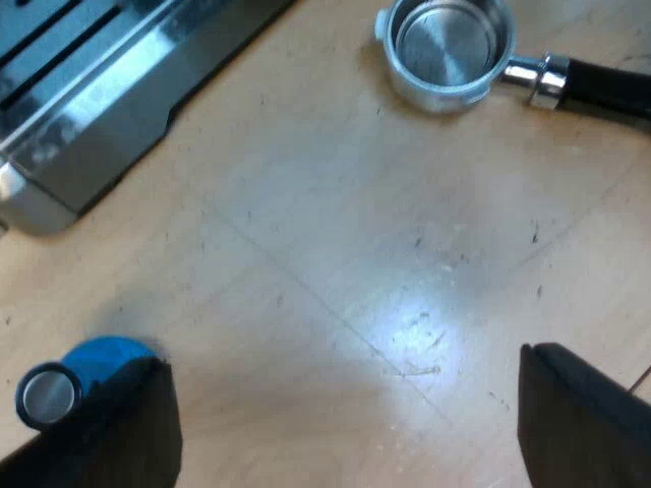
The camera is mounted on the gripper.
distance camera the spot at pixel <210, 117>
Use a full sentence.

The z-distance from the camera to the spot at pixel <210, 117> is 30.9 cm.

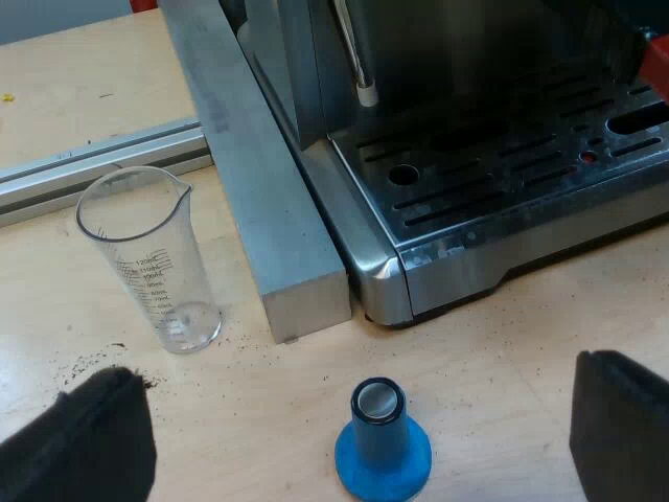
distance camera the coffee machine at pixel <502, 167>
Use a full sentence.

The z-distance from the camera to the coffee machine at pixel <502, 167> is 39.4 cm.

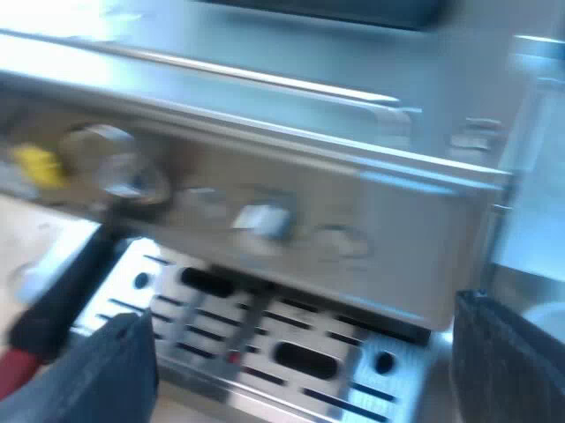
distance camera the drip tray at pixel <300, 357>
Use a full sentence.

The z-distance from the camera to the drip tray at pixel <300, 357> is 41.1 cm.

